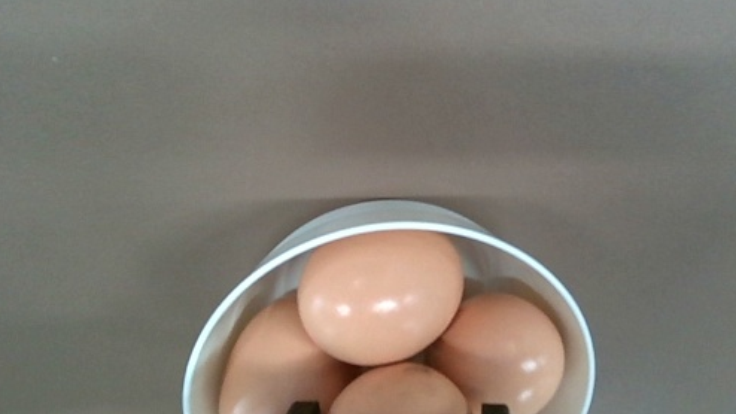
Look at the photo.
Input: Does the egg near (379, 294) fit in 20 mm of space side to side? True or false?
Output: False
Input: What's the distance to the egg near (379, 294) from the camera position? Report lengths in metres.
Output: 0.149 m
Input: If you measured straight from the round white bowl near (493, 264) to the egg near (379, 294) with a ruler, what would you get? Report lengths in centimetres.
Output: 5.8 cm
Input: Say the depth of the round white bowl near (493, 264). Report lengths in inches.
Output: 7.7 in
